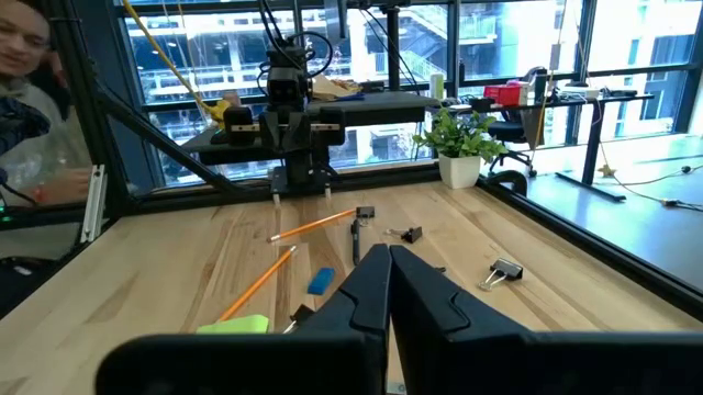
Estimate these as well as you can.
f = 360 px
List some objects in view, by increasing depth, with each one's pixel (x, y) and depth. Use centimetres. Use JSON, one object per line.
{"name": "black binder clip", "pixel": [506, 270], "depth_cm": 43.7}
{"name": "blue eraser", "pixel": [323, 279], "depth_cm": 45.1}
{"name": "black binder clip", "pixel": [412, 235], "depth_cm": 53.9}
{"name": "black pen", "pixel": [355, 228], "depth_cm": 58.2}
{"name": "black binder clip", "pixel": [367, 213], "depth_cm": 64.1}
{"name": "potted green plant", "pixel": [461, 145], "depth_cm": 69.2}
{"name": "black desk", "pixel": [385, 108], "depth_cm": 107.5}
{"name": "red box", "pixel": [505, 96], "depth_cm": 257.8}
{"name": "black office chair", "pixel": [511, 130], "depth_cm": 345.1}

